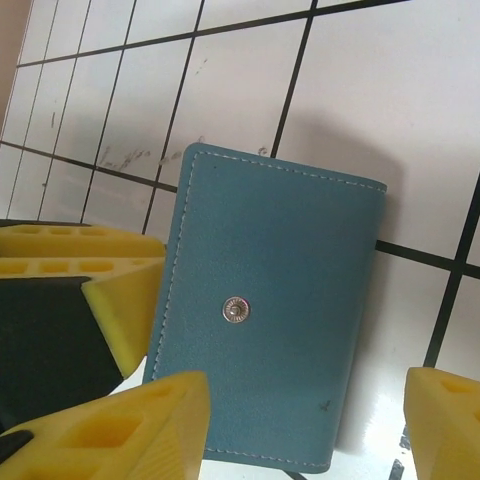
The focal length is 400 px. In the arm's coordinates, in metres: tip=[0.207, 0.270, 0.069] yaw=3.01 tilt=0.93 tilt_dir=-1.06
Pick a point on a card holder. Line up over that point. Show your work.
Card holder: at (270, 249)
Spot straight below the gripper: (411, 371)
Gap right in the picture ≈ -0.028 m
Gap up in the picture ≈ 0.041 m
Picture right, in the arm's axes = (cos(yaw), sin(yaw)) = (cos(3.01), sin(3.01)) = (-0.991, 0.131)
Picture up, in the arm's axes = (-sin(yaw), cos(yaw)) = (-0.131, -0.991)
Move = gap right × picture right + gap up × picture up = -0.028 × (-0.991, 0.131) + 0.041 × (-0.131, -0.991) = (0.022, -0.044) m
Goal = tip + move = (0.207, 0.270) + (0.022, -0.044) = (0.229, 0.226) m
Length of the move = √(0.022² + (-0.044)²) = 0.049 m
Already lined up (within 0.02 m)? 0.049 ≥ 0.02, so no
